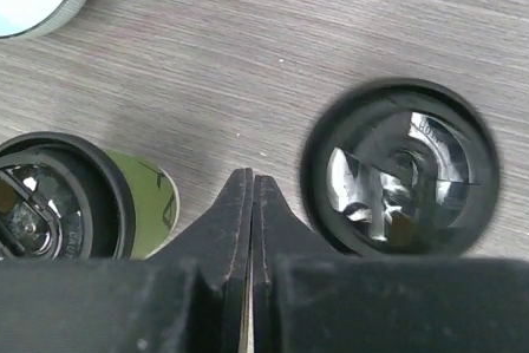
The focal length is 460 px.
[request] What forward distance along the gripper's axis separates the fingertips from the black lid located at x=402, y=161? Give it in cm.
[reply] 6.8 cm.
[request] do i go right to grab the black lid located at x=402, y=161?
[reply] Yes.
